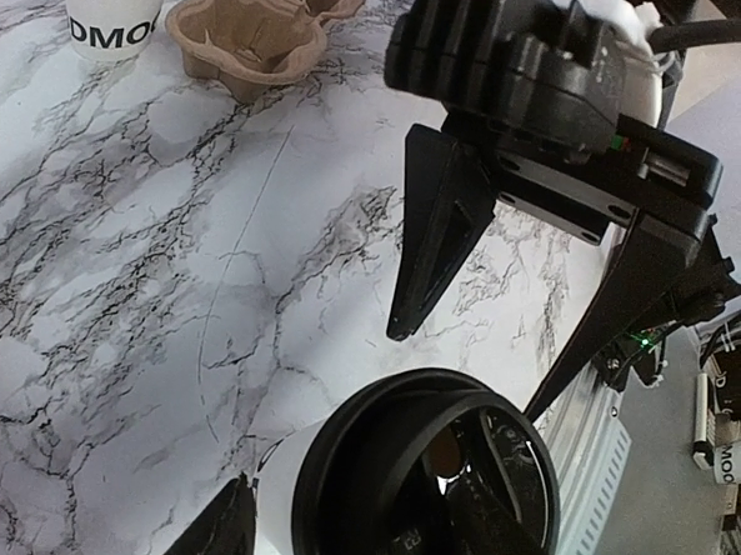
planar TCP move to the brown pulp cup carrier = 0.07 metres left; 0.14 metres up
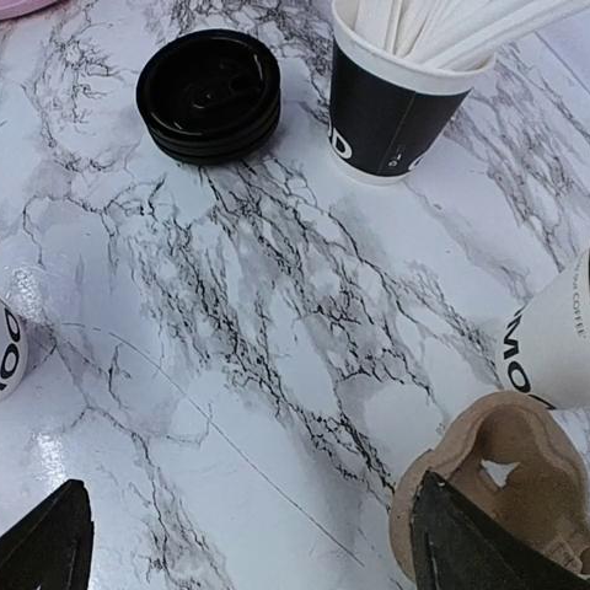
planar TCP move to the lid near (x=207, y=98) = 0.03 metres left; 0.09 metres up
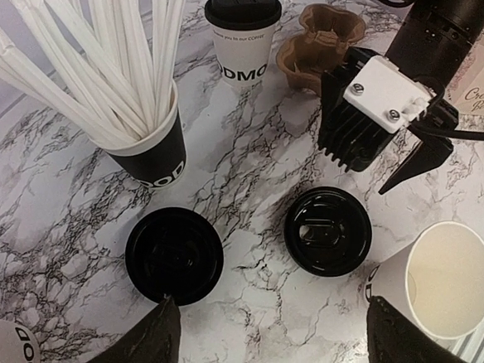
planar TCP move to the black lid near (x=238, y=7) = 0.04 metres left; 0.14 metres up
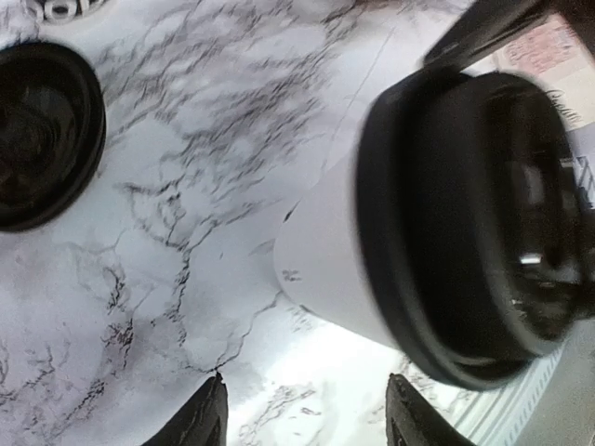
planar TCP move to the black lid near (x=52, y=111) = 0.12 metres left; 0.09 metres up
